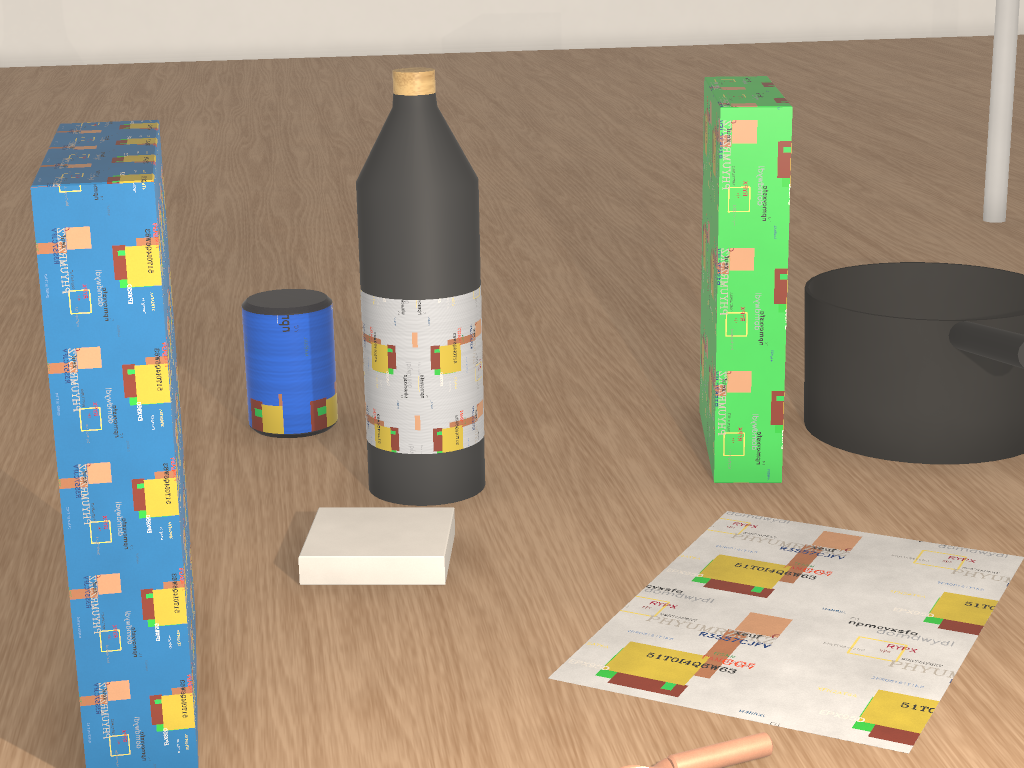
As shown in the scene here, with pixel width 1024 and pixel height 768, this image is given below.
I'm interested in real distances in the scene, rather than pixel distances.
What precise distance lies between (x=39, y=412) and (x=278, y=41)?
282.1cm

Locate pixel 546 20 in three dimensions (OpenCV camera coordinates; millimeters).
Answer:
(84, -884, 4292)

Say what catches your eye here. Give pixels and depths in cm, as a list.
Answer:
- can (290, 362): 142.5 cm
- bottle (421, 305): 124.8 cm

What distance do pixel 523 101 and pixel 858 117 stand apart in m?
0.659

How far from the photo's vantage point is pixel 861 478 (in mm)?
1332

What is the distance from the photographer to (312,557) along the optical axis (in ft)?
3.763

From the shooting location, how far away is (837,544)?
120.5cm

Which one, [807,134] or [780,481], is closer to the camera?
[780,481]

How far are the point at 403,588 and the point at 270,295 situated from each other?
1.297ft

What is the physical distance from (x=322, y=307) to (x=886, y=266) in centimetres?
48.2

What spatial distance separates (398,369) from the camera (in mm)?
1264

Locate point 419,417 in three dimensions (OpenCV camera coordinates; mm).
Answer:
(-67, 24, 1272)

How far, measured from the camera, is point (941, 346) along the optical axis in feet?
4.363

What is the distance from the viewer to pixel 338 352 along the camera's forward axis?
5.567ft

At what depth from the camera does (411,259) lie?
1.239 metres

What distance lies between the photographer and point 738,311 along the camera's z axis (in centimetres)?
128.8

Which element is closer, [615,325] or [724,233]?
[724,233]

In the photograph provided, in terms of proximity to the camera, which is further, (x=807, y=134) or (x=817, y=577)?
(x=807, y=134)
